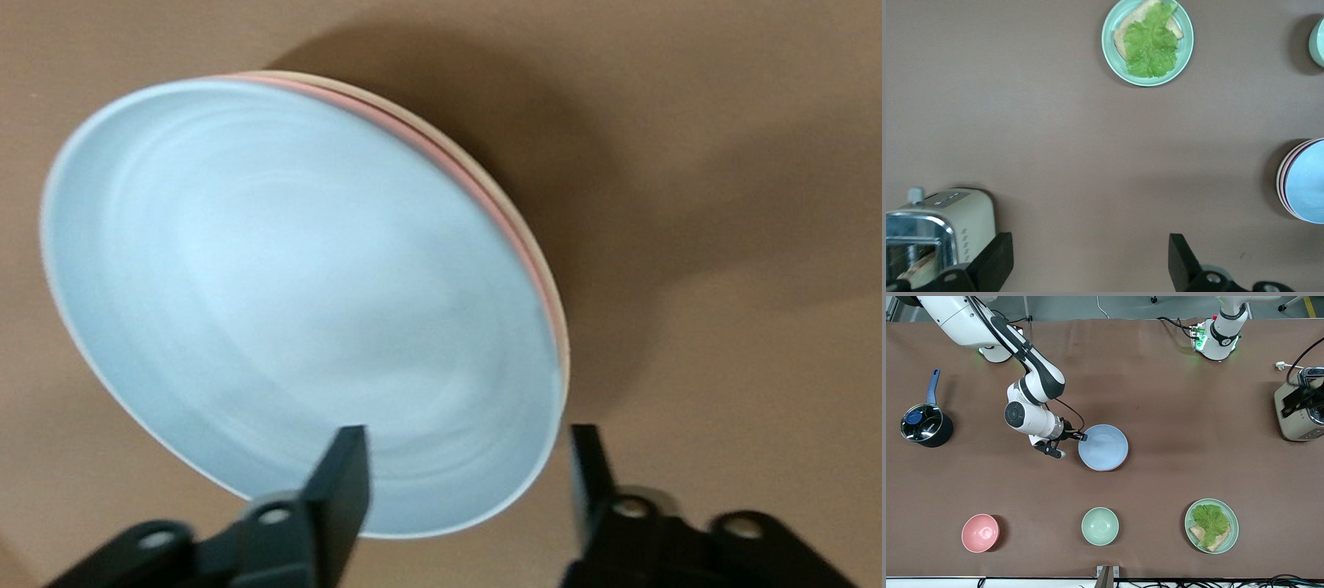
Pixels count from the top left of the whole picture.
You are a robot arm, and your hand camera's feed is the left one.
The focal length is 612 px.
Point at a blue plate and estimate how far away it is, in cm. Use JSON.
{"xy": [298, 317], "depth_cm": 25.4}
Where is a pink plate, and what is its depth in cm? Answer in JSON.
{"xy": [473, 178], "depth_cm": 19.3}
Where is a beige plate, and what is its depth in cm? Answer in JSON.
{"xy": [558, 324], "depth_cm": 20.1}
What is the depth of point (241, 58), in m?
0.228
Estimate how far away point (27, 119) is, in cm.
27.7
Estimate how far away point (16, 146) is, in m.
0.286
